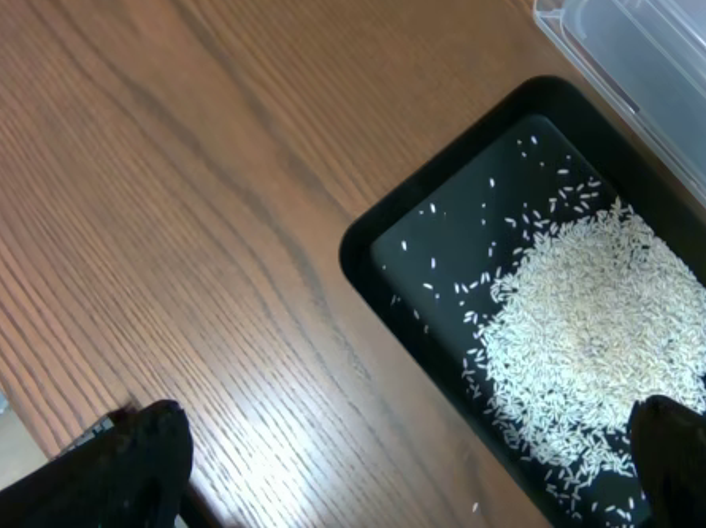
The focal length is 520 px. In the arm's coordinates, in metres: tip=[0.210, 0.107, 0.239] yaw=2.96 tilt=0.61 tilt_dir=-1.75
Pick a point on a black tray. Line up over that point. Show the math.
Black tray: pixel (486, 176)
Spot straight below the gripper: (404, 351)
Gap right in the picture ≈ 0.055 m
Gap up in the picture ≈ 0.119 m
Picture right, in the arm's axes = (cos(yaw), sin(yaw)) = (cos(2.96), sin(2.96)) = (-0.984, 0.181)
Picture up, in the arm's axes = (-sin(yaw), cos(yaw)) = (-0.181, -0.984)
Move = gap right × picture right + gap up × picture up = 0.055 × (-0.984, 0.181) + 0.119 × (-0.181, -0.984) = (-0.076, -0.107) m
New position = tip + move = (0.210, 0.107) + (-0.076, -0.107) = (0.134, 0.000) m
Length of the move = √((-0.076)² + (-0.107)²) = 0.131 m
Lined up before the move (within 0.02 m)? 0.131 ≥ 0.02, so no
